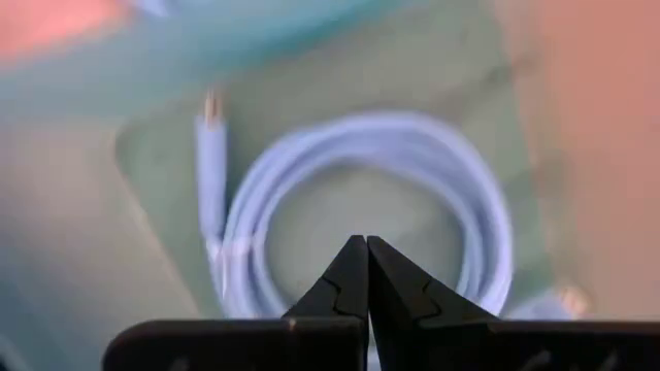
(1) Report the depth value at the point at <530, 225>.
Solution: 16.1 centimetres.
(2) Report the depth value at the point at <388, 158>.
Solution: 14.5 centimetres.
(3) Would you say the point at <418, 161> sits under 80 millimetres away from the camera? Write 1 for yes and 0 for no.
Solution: 0
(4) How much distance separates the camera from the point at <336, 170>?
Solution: 14.5 centimetres.
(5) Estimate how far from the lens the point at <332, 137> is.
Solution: 14.0 centimetres.
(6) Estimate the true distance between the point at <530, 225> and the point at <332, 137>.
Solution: 10.5 centimetres.
